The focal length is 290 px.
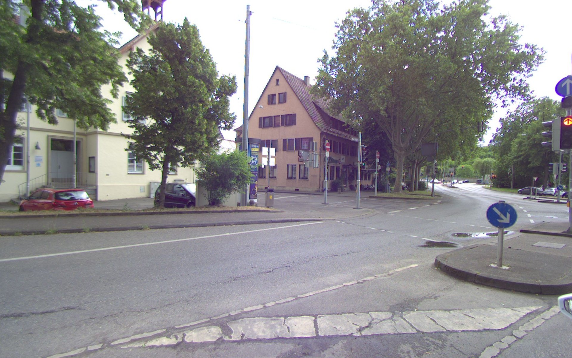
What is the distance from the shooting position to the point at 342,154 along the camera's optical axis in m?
38.0

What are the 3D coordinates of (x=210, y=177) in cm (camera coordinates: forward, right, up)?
(1193, -316, 12)

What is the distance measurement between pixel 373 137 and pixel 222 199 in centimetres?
2389

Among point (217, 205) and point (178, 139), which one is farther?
point (217, 205)

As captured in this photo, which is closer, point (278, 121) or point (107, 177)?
point (107, 177)

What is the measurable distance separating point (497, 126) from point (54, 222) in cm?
9352

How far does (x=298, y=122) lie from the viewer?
3365 centimetres

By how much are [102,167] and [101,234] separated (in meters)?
16.1

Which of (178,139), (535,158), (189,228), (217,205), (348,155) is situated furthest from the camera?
(535,158)

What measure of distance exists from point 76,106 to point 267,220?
32.1 feet

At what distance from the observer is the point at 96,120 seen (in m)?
13.6

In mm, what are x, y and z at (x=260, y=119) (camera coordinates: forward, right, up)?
(36816, -3510, 7441)

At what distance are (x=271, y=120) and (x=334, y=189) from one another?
11030 millimetres

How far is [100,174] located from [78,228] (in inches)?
602

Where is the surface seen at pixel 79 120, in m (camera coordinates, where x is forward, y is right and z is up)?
(14.52, -10.30, 2.89)

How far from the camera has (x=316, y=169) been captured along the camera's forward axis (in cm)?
3246

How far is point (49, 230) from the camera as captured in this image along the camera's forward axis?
7.13 m

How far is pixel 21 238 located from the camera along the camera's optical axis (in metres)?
6.47

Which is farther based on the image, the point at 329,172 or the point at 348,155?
the point at 348,155

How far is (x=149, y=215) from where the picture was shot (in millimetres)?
9495

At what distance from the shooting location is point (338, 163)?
37018mm

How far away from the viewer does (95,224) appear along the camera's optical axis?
25.0ft

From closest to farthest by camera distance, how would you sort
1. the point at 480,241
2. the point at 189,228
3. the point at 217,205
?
the point at 480,241 → the point at 189,228 → the point at 217,205
